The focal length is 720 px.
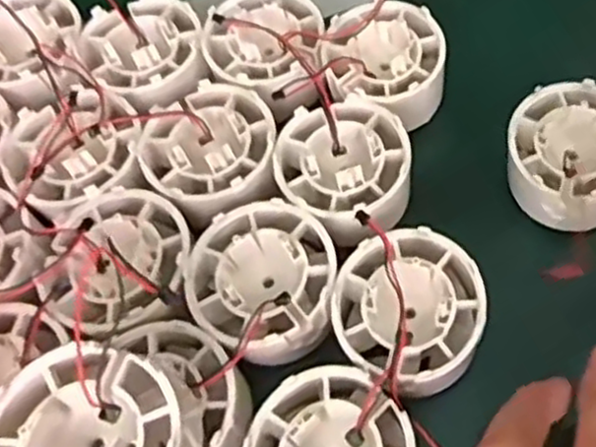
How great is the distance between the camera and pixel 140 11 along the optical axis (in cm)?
32.9

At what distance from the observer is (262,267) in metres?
0.28

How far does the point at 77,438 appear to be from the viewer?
22.8cm

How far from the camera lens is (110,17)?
326 mm

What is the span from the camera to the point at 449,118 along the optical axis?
0.39 meters

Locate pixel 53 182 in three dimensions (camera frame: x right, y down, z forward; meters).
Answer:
(-0.091, -0.018, 0.297)

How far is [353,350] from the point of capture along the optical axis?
0.814 ft

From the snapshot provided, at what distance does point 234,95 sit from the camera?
300 millimetres

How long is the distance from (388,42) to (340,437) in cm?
16.0

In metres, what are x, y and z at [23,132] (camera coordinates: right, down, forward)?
(-0.107, -0.038, 0.308)

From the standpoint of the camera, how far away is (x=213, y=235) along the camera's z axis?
27.3 cm

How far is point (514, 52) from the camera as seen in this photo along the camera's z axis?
0.38 m

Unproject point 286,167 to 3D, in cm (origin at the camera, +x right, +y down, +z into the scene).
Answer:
(-0.4, -2.2, 28.4)
